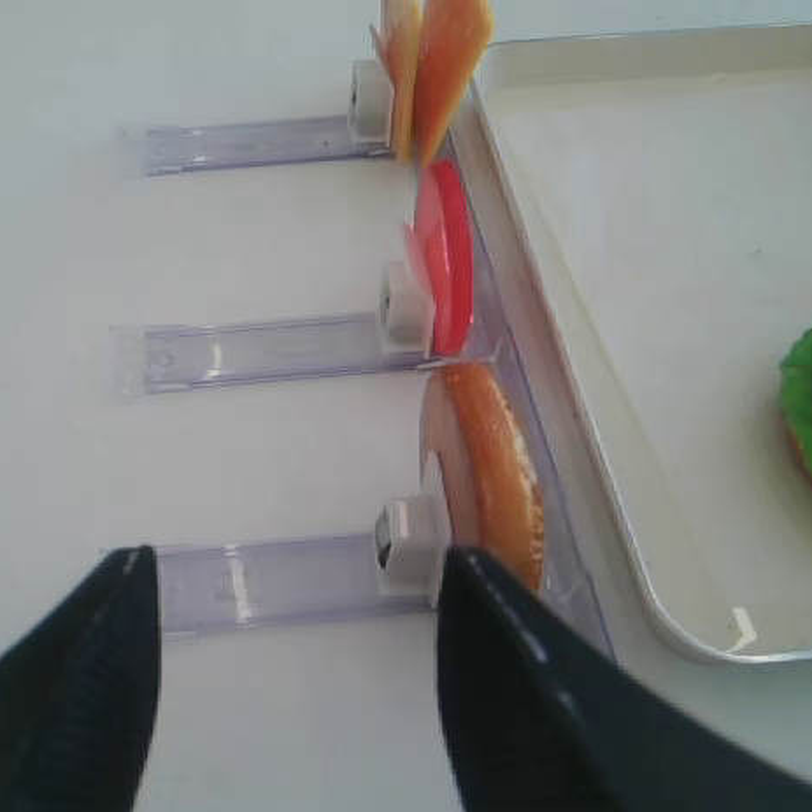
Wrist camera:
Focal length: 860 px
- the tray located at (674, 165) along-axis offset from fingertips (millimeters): 181
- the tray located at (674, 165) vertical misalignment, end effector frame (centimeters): up by 3.3
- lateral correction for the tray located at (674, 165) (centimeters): right by 12.4
